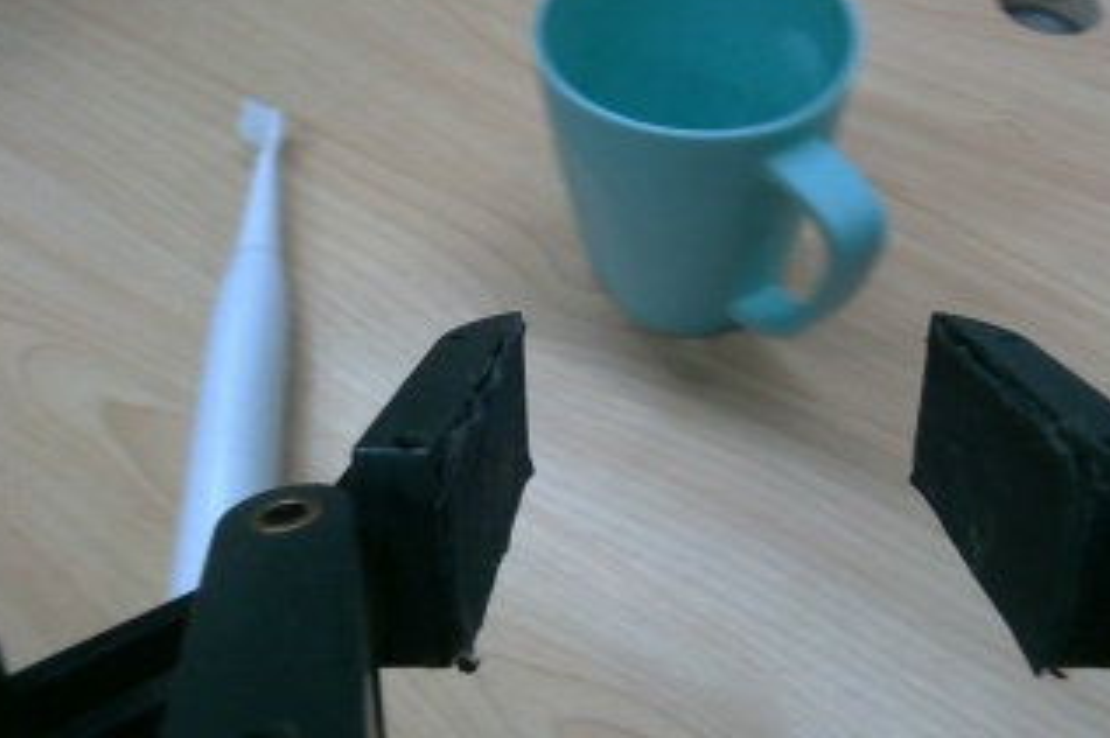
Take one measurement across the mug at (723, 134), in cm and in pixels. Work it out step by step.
True size ≈ 7.4 cm
Endpoints: (558, 158), (835, 119)
Size in the image = √((835 − 558)² + (158 − 119)²) = 280 px
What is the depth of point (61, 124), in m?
0.325
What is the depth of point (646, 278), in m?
0.234
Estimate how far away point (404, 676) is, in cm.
20.3
